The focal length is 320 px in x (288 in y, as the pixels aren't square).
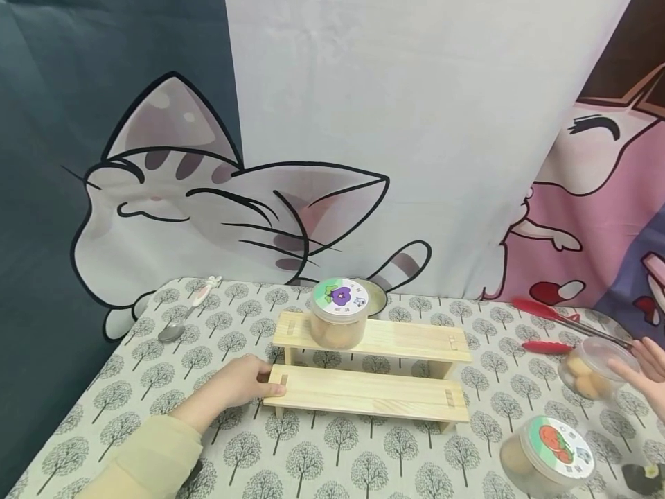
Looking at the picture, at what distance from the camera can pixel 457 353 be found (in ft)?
1.576

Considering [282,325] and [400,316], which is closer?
[282,325]

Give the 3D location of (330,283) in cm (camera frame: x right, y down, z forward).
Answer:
(-0.3, 5.6, 47.1)

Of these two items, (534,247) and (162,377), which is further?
(534,247)

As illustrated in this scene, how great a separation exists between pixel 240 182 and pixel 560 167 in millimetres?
547

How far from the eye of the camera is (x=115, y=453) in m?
0.329

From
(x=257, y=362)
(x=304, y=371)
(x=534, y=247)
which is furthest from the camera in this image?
(x=534, y=247)

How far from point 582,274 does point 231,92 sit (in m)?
0.790

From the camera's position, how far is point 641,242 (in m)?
0.584

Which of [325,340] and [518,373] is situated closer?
[325,340]

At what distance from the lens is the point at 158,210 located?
61.4 cm

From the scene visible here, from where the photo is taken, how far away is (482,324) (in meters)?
0.674

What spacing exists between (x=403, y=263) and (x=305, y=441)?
0.397 m

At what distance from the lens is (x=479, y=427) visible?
0.487m

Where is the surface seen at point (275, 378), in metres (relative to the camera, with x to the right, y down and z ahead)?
(-0.085, 0.217, 0.490)

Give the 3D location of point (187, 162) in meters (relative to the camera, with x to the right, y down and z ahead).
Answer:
(-0.248, -0.164, 0.561)

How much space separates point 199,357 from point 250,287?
0.199 meters

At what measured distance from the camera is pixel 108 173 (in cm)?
53.9

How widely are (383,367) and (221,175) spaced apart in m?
0.473

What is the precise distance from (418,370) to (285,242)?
366 millimetres

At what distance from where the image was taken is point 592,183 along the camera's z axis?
53.2 cm

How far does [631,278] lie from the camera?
0.615 metres

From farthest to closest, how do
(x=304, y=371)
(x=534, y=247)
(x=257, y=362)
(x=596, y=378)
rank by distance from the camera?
(x=534, y=247) > (x=596, y=378) > (x=304, y=371) > (x=257, y=362)
